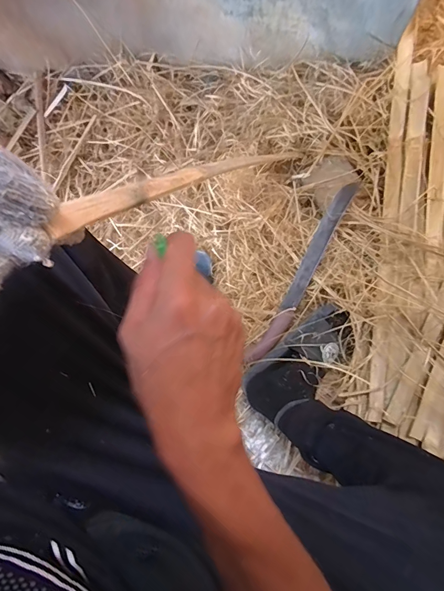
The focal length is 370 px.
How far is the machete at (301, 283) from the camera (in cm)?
70.7
